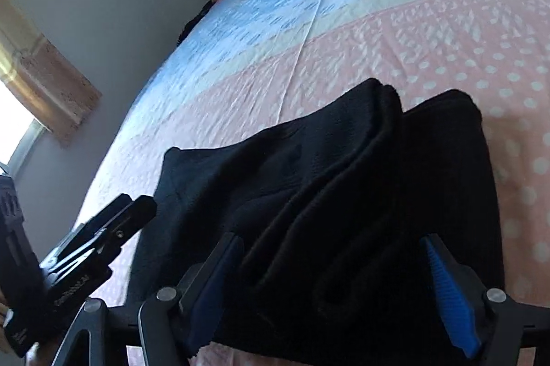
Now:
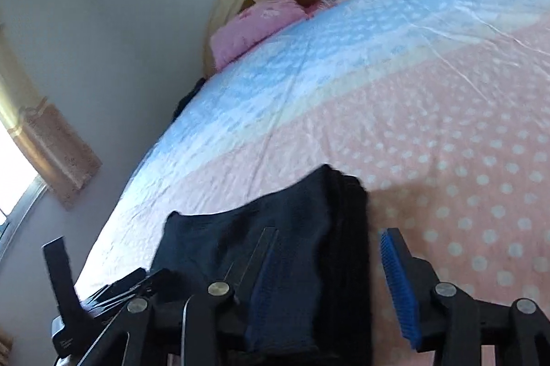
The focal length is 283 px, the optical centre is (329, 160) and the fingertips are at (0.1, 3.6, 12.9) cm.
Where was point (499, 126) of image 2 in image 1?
out of view
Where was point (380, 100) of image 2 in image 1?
[452, 14]
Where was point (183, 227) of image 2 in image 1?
[180, 165]
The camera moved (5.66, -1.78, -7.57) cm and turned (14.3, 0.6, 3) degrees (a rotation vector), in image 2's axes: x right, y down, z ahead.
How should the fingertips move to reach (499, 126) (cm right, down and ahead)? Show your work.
In image 1: out of view, so can't triangulate
Depth by eye ≈ 21.3 cm
Right of the camera ≈ 14.9 cm
Down from the camera ≈ -3.0 cm
Offset = (right, down, depth) - fingertips = (14.9, -3.0, 21.3) - (0.1, 3.6, 12.9) = (14.8, -6.6, 8.4) cm
Is that point where the fingertips would close? no
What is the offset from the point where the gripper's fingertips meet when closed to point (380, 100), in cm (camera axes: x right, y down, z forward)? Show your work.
In image 1: (452, 14)
Lens distortion: too large to triangulate
Depth by eye ≈ 36.3 cm
Right of the camera ≈ 6.7 cm
Down from the camera ≈ -8.0 cm
Offset = (right, down, depth) - fingertips = (6.7, -8.0, 36.3) - (0.1, 3.6, 12.9) = (6.6, -11.6, 23.4) cm
Is that point where the fingertips would close? no
